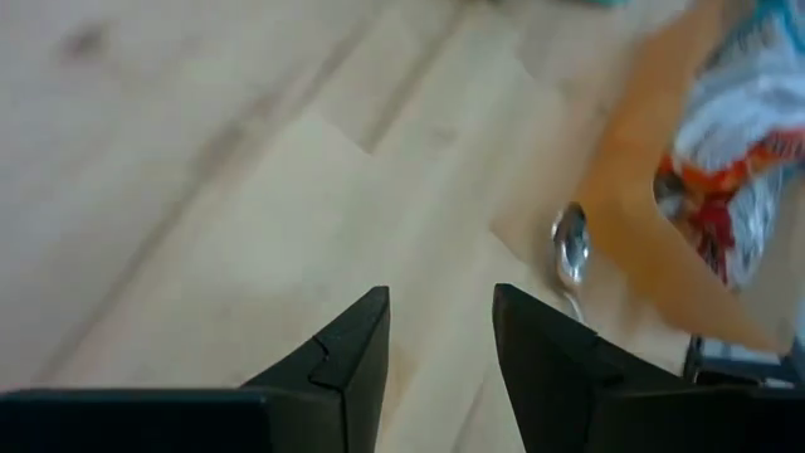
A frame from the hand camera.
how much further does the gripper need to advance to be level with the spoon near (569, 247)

0.155 metres.

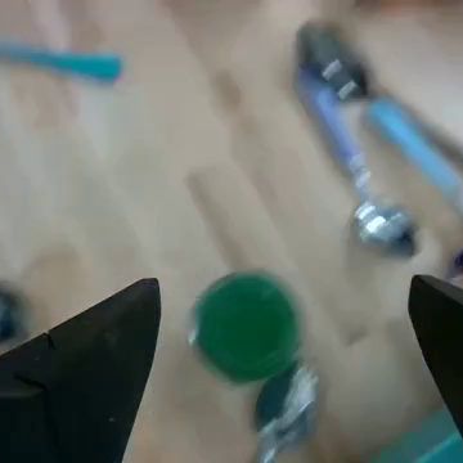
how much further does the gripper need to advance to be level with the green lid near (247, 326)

0.048 metres.

